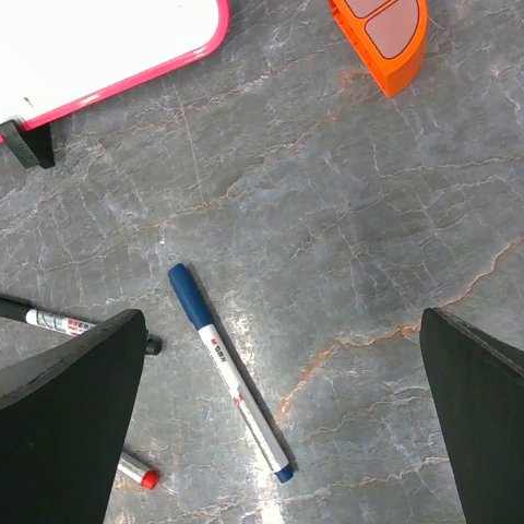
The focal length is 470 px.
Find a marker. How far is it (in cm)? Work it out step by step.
Pixel: (181, 278)
Endpoints: (174, 266), (286, 481)
Apparent size = √((286 - 174)² + (481 - 266)²) = 242 px
True size ≈ 14.2 cm
Distance = focal length × true size / apparent size = 470 × 14.2 / 242 = 27.6 cm
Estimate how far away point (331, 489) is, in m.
0.27
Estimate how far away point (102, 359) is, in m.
0.11
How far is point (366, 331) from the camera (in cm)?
26.7
